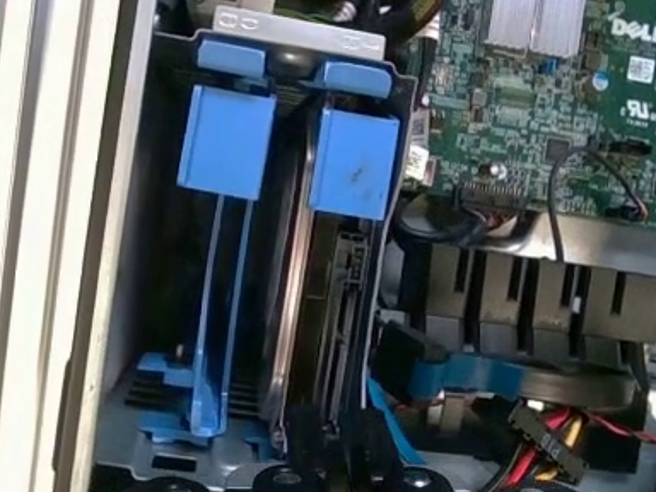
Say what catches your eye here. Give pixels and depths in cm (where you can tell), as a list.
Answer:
- adjacent cables [547, 438]
- drive cage [287, 24]: 17.0 cm
- disk [298, 267]: 18.5 cm

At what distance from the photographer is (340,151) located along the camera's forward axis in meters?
0.174

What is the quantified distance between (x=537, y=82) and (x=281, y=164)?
17.8 centimetres

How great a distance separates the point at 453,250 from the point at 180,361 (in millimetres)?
105

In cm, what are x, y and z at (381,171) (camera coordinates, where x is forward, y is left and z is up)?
(17.7, -1.4, 2.0)

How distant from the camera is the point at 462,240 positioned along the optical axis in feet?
1.024

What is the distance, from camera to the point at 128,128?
0.152 metres

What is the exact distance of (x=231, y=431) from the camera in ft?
0.675

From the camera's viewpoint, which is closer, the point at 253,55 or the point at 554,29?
the point at 253,55

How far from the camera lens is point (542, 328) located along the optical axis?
253 mm

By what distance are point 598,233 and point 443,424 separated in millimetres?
163

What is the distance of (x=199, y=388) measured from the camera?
0.618 feet

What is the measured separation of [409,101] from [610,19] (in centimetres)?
20.1

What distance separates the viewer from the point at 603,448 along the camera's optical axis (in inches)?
9.89

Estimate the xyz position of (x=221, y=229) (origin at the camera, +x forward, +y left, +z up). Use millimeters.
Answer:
(198, 32, 5)

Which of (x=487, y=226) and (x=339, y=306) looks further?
(x=487, y=226)

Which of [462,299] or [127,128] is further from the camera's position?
[462,299]

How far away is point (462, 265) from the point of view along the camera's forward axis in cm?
24.9
